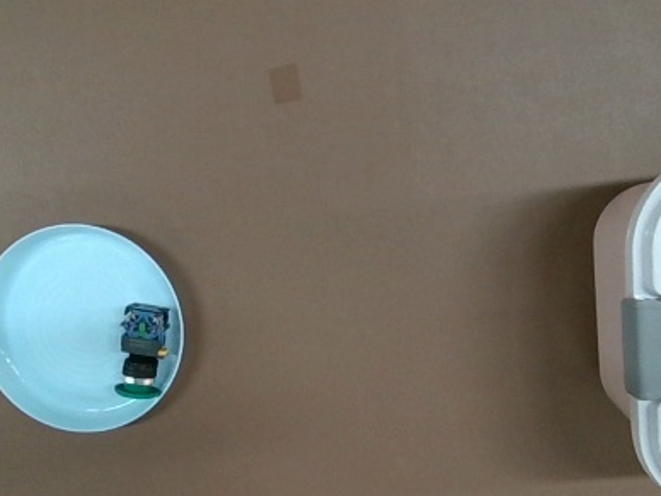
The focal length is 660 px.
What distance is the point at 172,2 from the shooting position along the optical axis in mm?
553

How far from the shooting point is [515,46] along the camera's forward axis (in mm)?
553

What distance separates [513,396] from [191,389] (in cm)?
28.4

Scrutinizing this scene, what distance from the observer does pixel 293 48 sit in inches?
21.84

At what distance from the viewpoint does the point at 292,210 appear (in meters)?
0.566

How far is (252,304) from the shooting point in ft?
1.879

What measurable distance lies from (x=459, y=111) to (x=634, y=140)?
5.69 inches

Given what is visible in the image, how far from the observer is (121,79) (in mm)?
558

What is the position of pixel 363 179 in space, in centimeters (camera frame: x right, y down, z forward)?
(2.7, -5.6, 56.3)

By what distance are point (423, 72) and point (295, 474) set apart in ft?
1.198

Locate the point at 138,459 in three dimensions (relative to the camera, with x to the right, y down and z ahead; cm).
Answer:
(-17.6, 19.4, 58.5)

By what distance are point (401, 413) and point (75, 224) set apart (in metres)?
0.331

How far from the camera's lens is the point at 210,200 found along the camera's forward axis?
0.565 metres

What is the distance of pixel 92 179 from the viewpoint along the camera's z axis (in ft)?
1.854

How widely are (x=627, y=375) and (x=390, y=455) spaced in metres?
0.230

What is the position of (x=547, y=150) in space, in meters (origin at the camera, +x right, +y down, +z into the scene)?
(0.178, -0.079, 0.559)

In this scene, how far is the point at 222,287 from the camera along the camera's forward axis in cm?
57.2

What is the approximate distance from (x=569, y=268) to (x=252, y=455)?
1.052 feet
